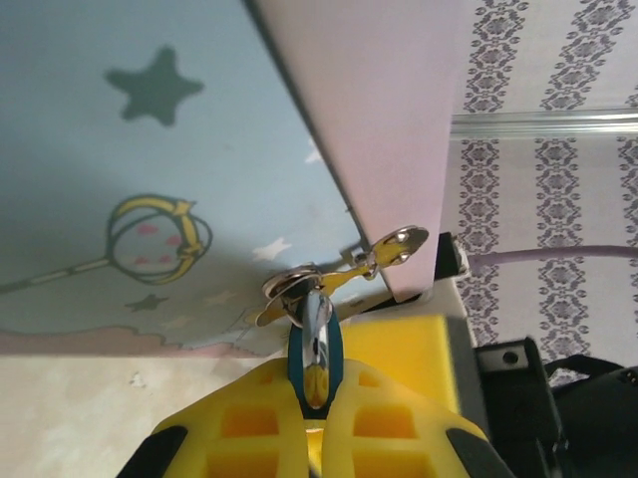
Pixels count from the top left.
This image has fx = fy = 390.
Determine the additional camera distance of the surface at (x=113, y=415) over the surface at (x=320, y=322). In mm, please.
94 millimeters
